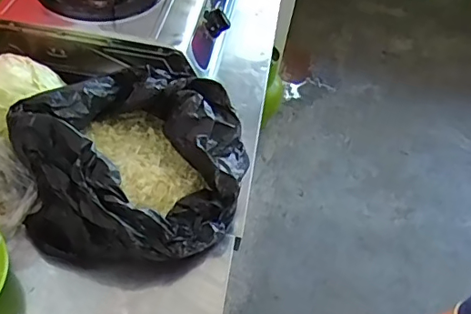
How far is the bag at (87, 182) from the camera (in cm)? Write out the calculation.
Endpoints: (12, 150), (246, 150)
True size ≈ 31.1 cm
Apparent size = 246 - 12 = 234 px
Focal length ≈ 520 px
Depth = focal length * true size / apparent size = 520 * 31.1 / 234 = 69.1 cm
